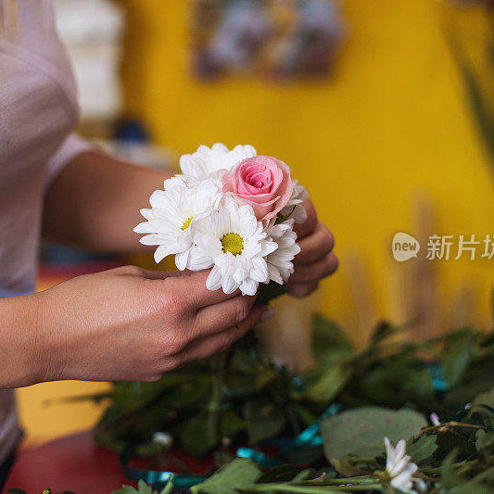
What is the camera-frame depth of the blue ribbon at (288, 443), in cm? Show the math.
Edges: (237, 456), (341, 407)
Actual size across the view ≈ 11.3 cm
Size in the image = √((341 − 237)² + (456 − 407)²) = 115 px
Focal length ≈ 590 px
Depth = focal length × actual size ÷ size in the image = 590 × 11.3 ÷ 115 = 58.0 cm
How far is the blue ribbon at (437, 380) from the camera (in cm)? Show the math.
Edges: (432, 364), (442, 393)
Actual size across the view ≈ 3.4 cm
Size in the image = √((442 − 432)² + (393 − 364)²) = 31 px
Depth = focal length × actual size ÷ size in the image = 590 × 3.4 ÷ 31 = 64.7 cm
